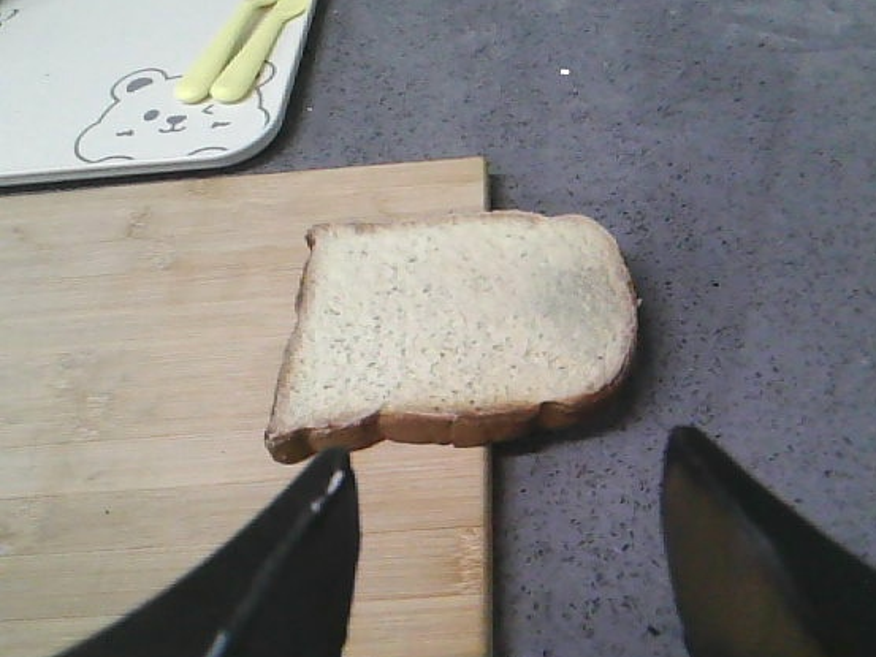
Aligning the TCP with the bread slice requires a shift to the left.
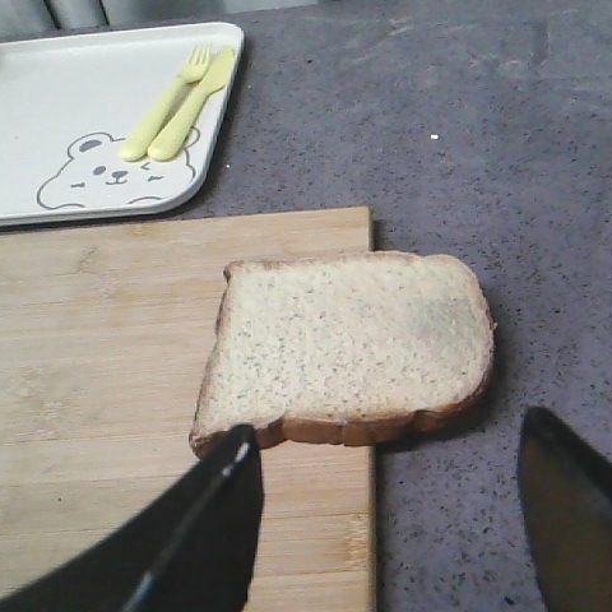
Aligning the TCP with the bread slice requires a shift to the left.
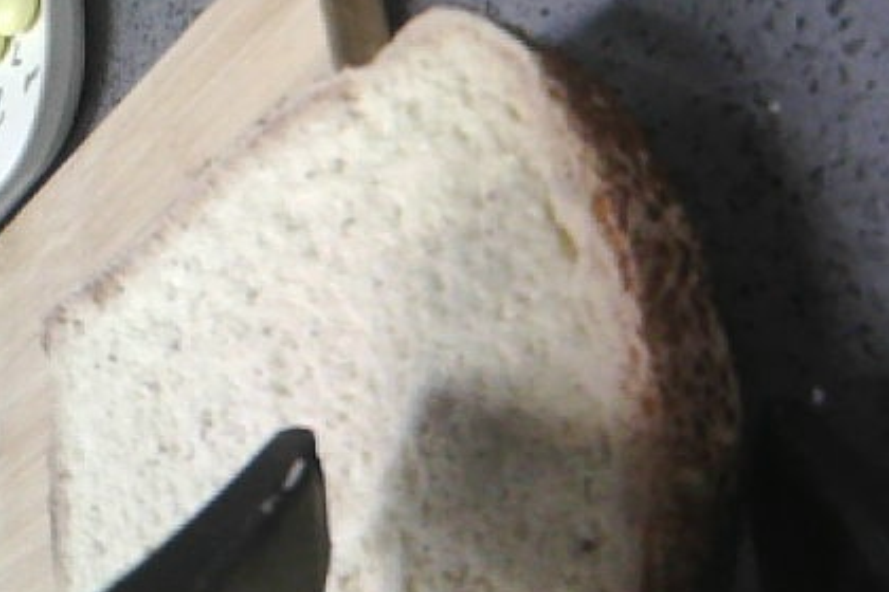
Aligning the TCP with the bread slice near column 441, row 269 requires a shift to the left.
